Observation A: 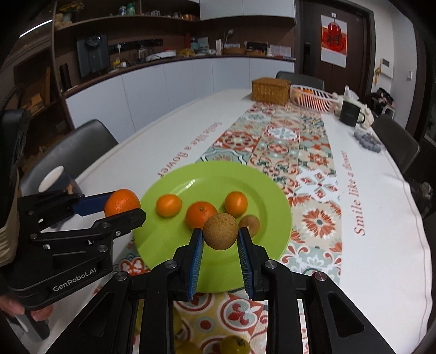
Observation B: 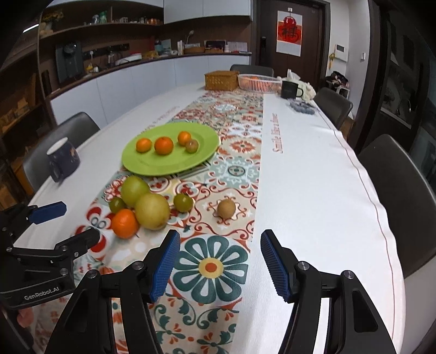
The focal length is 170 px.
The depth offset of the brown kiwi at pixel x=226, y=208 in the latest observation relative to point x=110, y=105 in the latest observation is -735 mm.
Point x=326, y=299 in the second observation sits 142 mm from the camera.
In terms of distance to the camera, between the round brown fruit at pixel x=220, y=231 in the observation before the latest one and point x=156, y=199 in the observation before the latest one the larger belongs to point x=156, y=199 in the observation before the latest one.
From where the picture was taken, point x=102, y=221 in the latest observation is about 224 mm away.
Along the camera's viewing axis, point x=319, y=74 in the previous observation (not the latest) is 1429 mm out.
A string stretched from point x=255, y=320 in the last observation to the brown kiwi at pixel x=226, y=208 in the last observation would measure 147 mm.
